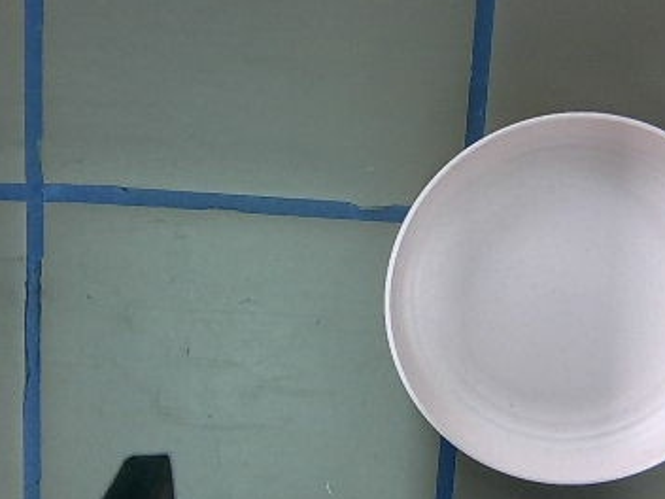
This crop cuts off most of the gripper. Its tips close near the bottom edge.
Operator: What's the sideways correction so the jaws line up with the plate @ x=575, y=290?
(A) 8.9 centimeters to the right
(B) 8.9 centimeters to the left
Robot: (A)
Operator: Given the gripper's current pointing direction, how far ahead of the fingertips is the plate @ x=575, y=290?
(A) 51.7 centimeters
(B) 31.5 centimeters
Robot: (B)
